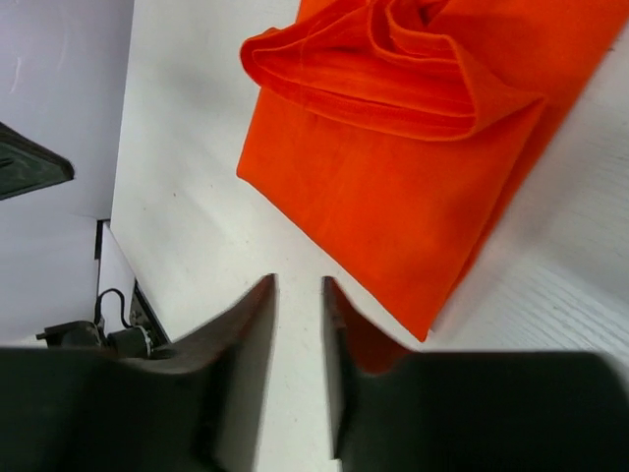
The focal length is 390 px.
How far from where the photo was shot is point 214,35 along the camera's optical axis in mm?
426

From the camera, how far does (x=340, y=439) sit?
0.084 m

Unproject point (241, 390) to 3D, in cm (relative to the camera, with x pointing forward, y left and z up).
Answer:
(8.5, 1.6, -3.3)

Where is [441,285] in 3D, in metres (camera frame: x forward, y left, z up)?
(0.230, -0.076, -0.026)

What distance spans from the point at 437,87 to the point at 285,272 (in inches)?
8.65

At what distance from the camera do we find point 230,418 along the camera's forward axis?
74mm

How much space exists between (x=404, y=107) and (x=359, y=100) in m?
0.038

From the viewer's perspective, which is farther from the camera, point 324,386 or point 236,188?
point 236,188

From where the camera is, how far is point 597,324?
186mm

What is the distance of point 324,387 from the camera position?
33.4cm

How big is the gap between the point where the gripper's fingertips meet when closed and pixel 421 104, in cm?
11.6

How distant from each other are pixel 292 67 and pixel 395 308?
0.594ft

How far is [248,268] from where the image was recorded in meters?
0.409

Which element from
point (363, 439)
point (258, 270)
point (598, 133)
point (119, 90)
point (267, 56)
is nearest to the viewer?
point (363, 439)

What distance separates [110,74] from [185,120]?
0.916ft

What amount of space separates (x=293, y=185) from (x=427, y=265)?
0.128 m

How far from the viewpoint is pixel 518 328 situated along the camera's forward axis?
213 millimetres

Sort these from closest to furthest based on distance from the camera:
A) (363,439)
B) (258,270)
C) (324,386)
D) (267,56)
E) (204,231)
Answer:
(363,439), (267,56), (324,386), (258,270), (204,231)

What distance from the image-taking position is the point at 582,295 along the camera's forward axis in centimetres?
18.9

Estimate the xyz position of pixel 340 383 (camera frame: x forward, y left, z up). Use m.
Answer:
(0.082, -0.006, -0.030)

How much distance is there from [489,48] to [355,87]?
0.249 feet

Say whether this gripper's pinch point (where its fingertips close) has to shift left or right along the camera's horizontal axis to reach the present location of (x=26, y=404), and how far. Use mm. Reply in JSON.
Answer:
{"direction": "left", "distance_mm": 17}

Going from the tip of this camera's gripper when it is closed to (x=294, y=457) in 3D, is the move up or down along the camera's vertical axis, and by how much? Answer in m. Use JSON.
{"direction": "down", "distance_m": 0.194}

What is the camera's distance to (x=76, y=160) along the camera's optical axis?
2.303 ft

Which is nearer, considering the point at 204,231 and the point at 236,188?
the point at 236,188

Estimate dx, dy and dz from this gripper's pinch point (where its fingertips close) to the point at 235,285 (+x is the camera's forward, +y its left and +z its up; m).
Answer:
(0.280, 0.082, -0.032)
